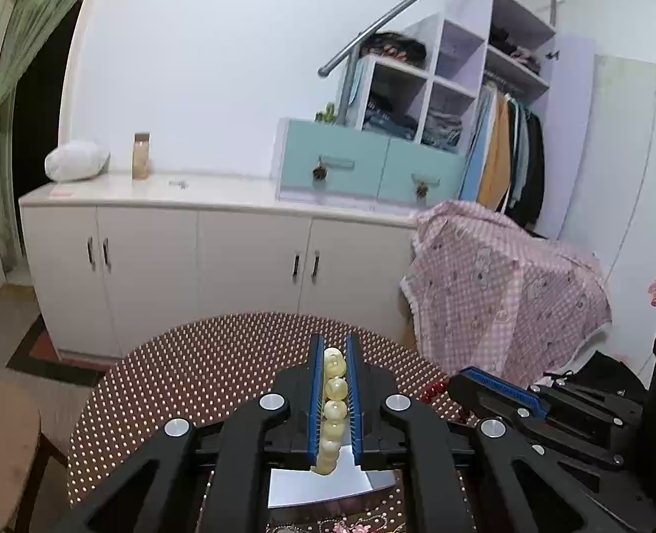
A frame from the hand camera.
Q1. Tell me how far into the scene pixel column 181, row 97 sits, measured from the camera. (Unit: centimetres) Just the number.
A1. 109.0

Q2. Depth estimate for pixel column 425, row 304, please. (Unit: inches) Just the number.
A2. 45.7

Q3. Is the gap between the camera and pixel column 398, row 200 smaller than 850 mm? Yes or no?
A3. No.

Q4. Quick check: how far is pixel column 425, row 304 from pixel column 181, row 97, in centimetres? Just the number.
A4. 135.6

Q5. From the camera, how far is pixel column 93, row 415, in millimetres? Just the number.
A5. 264

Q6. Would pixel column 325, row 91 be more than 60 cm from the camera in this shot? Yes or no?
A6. Yes.

